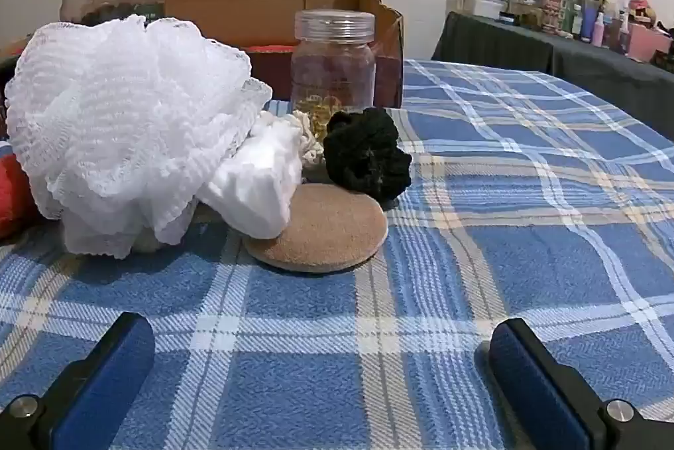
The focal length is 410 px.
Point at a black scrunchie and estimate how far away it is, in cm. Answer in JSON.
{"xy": [367, 156], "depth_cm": 16.4}
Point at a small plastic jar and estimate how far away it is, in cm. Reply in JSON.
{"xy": [334, 64], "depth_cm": 19.0}
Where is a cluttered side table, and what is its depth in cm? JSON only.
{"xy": [622, 47], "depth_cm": 102.8}
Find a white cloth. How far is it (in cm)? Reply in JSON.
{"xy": [258, 180], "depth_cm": 12.8}
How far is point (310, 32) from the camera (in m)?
0.184
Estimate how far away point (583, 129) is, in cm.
29.6
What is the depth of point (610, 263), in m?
0.142
